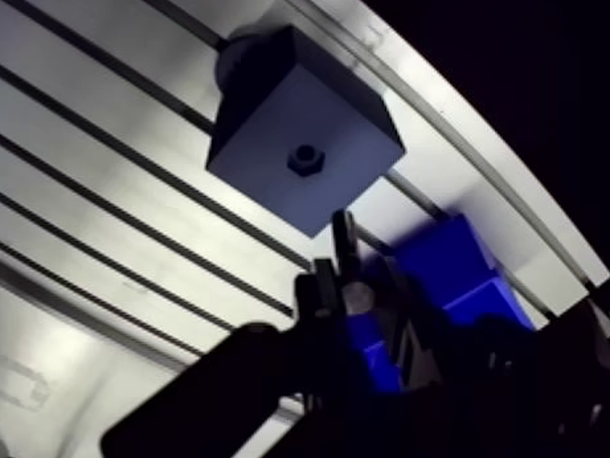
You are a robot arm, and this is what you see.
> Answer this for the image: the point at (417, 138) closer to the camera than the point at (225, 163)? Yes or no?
No.
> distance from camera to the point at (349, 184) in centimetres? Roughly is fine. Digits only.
27
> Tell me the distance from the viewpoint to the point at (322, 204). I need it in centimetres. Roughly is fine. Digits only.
27
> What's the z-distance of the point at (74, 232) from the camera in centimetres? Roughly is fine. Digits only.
37
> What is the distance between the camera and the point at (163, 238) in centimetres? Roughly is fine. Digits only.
38
